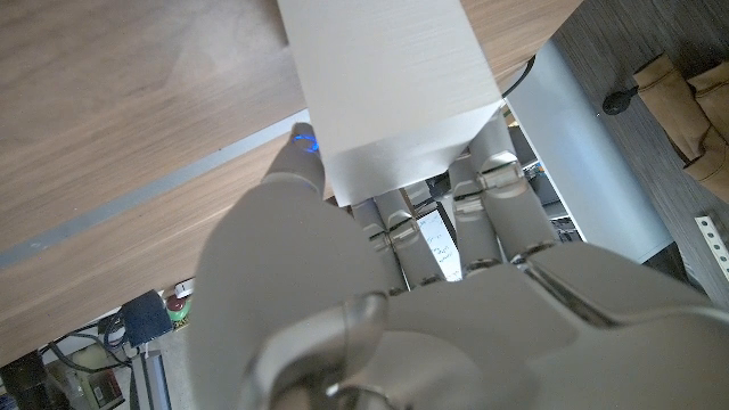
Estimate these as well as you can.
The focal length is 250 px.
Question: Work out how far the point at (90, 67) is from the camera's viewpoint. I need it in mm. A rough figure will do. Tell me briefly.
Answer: The camera is 103mm from the point at (90, 67).

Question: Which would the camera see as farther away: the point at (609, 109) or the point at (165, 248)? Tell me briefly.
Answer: The point at (609, 109) is further.

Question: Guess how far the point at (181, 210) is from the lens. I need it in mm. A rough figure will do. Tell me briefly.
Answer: Somewhere near 241mm.

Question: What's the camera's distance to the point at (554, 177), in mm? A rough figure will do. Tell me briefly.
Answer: The camera is 1266mm from the point at (554, 177).

